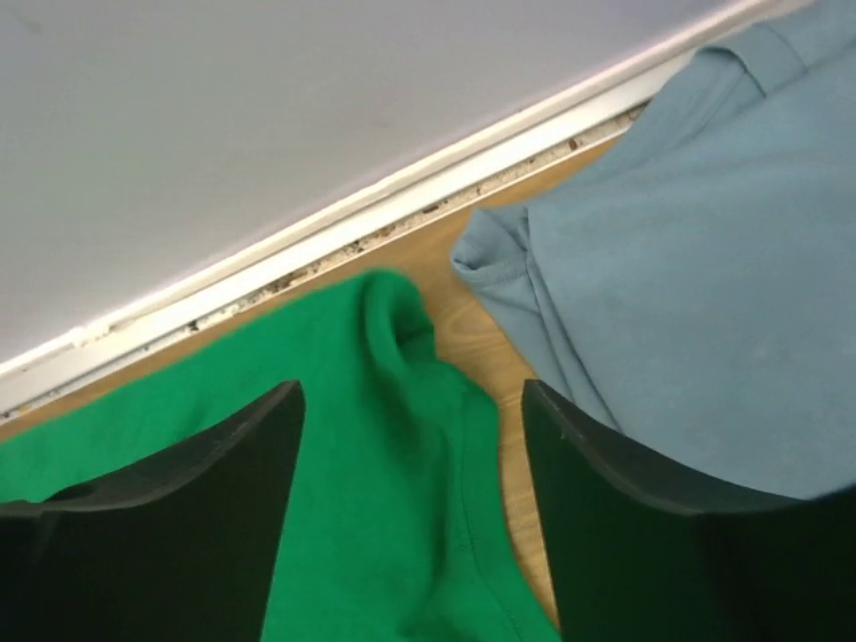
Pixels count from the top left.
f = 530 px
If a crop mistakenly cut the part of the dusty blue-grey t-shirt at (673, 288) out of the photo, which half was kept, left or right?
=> left
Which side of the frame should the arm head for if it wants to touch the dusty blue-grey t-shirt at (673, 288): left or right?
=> right
